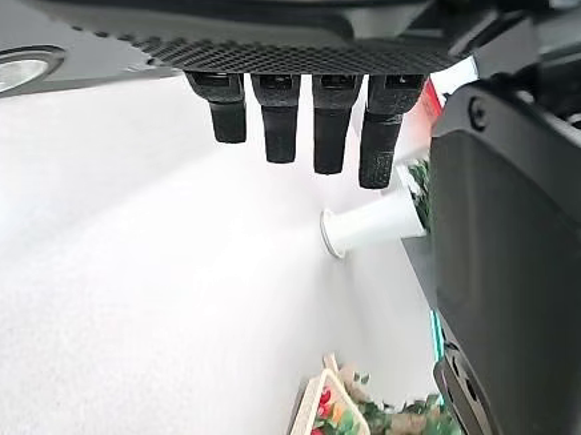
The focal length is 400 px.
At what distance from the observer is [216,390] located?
0.969 meters

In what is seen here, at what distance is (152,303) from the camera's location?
2.898 feet

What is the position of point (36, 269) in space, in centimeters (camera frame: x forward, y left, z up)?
(69.0, 42.4, -8.5)

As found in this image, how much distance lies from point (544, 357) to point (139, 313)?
2.839 ft

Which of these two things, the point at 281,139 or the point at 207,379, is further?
the point at 207,379

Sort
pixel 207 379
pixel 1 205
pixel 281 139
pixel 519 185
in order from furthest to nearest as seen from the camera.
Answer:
pixel 207 379 → pixel 1 205 → pixel 281 139 → pixel 519 185

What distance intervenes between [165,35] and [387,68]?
4.0cm

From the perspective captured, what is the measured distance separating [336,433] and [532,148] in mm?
1414

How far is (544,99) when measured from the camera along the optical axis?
0.061 metres

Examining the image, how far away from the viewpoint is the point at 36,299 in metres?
0.675

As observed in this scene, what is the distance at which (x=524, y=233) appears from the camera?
0.068 meters

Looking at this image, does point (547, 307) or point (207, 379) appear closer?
point (547, 307)

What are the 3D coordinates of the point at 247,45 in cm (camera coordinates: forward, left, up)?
(6.7, 0.7, 2.9)

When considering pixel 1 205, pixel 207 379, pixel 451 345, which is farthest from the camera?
pixel 207 379

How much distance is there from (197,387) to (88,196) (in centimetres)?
47.7

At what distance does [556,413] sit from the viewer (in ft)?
0.255

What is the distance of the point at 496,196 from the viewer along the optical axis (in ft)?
0.231

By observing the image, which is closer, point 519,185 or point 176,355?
point 519,185

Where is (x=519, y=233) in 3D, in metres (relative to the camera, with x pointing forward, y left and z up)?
(0.069, -0.039, -0.003)

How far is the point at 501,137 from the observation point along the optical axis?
0.065 metres

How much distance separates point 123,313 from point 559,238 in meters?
0.856

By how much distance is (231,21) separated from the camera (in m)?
0.055

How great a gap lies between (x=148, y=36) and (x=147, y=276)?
0.896m
